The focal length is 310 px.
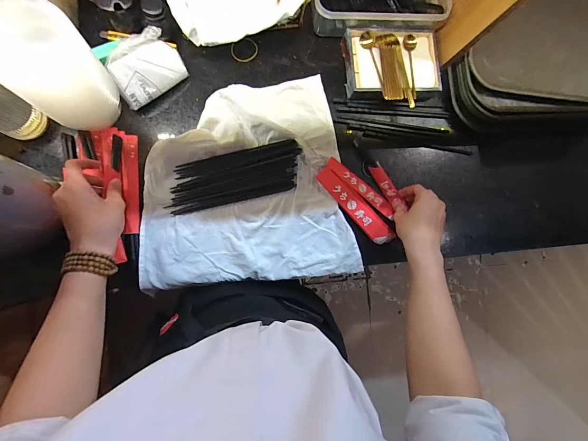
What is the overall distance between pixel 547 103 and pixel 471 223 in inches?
11.67

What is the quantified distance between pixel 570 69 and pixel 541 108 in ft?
0.349

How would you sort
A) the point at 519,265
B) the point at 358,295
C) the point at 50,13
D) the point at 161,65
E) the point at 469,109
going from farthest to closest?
the point at 519,265
the point at 358,295
the point at 469,109
the point at 161,65
the point at 50,13

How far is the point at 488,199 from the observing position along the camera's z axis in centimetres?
63.1

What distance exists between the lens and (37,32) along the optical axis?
37.5 centimetres

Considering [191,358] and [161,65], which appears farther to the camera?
[161,65]

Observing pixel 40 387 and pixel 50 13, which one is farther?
pixel 50 13

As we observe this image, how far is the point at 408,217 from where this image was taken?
0.508 metres

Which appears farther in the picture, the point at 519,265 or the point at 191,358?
the point at 519,265

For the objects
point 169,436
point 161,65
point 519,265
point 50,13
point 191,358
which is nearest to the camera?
point 169,436

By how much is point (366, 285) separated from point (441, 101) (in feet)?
3.234

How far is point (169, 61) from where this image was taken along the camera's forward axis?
502 millimetres

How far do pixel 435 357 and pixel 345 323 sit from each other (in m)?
1.081

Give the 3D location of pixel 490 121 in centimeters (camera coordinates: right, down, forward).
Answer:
(39.5, -20.0, 61.8)

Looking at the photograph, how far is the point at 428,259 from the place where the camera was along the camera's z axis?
45.4 centimetres

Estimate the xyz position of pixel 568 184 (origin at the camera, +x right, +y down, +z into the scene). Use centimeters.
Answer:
(56.6, -7.3, 63.2)

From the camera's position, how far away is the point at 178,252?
0.523m

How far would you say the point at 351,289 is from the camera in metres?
1.431

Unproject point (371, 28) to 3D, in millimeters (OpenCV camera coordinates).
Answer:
(146, -362, 577)

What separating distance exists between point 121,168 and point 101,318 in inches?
9.70

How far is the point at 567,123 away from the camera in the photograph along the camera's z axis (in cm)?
63.5

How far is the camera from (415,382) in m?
0.404

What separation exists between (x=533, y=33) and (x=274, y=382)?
778 millimetres
